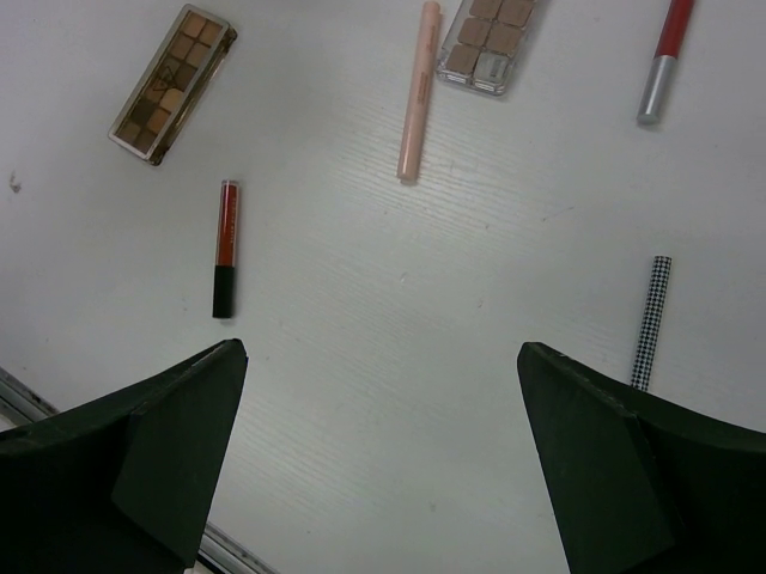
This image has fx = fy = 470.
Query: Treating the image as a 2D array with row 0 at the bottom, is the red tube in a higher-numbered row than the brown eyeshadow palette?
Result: no
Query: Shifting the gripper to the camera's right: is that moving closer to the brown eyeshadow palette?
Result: no
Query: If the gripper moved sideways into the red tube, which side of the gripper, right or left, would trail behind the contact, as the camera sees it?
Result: right
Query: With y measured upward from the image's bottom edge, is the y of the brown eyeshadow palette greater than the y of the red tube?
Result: yes
